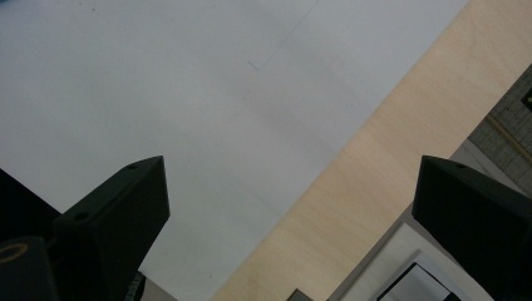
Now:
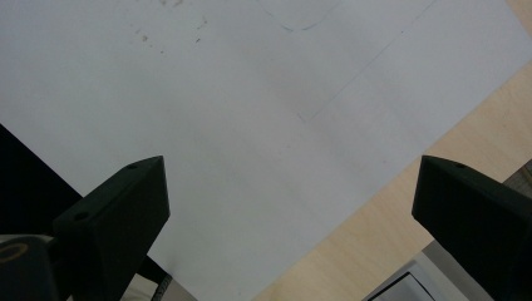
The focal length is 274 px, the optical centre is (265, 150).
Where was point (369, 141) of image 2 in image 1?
[330, 83]
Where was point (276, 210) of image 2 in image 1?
[238, 172]
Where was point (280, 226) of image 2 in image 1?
[245, 190]
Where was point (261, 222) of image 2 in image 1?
[223, 188]
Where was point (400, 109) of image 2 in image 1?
[359, 46]
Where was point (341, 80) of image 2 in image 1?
[291, 21]
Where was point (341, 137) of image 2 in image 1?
[299, 82]
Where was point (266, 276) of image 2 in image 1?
[237, 252]
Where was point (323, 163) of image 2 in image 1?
[283, 114]
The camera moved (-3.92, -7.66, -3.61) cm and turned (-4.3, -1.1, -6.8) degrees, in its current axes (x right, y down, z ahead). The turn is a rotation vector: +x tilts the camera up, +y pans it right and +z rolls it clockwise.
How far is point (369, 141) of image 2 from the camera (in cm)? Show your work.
Same point in image 1: (330, 83)
Lens distortion: small
Without the rotation = (330, 83) rotated by (4.3, 1.1, 6.8) degrees = (346, 69)
Disparity in y = 69 - 141 = -72 px
Pixels from centre = 69 - 150 = -81 px
Depth = (focal length × move down - pixels from centre × move ahead) / disparity = (274 × (-7.66) - (-81) × (-3.61)) / (-72) = (-2098.84 - 292.41) / (-72) = -2391.25 / (-72) = 33.2 cm
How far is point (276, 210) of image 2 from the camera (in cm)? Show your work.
Same point in image 1: (238, 172)
Lens distortion: small
Without the rotation = (238, 172) rotated by (4.3, 1.1, 6.8) degrees = (242, 148)
Disparity in y = 148 - 210 = -62 px
Pixels from centre = 148 - 150 = -2 px
Depth = (focal length × move down - pixels from centre × move ahead) / disparity = (274 × (-7.66) - (-2) × (-3.61)) / (-62) = (-2098.84 - 7.22) / (-62) = -2106.06 / (-62) = 34.0 cm
